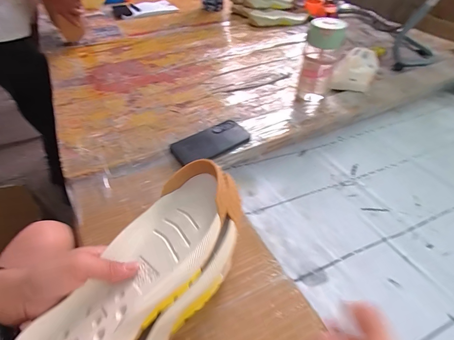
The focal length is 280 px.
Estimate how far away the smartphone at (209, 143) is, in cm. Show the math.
Edges: (175, 158), (245, 129)
True size across the view ≈ 16.1 cm
Apparent size = sqrt((245 - 175)^2 + (158 - 129)^2) = 76 px
Distance from the camera = focal length * true size / apparent size = 280 * 16.1 / 76 = 59.3 cm
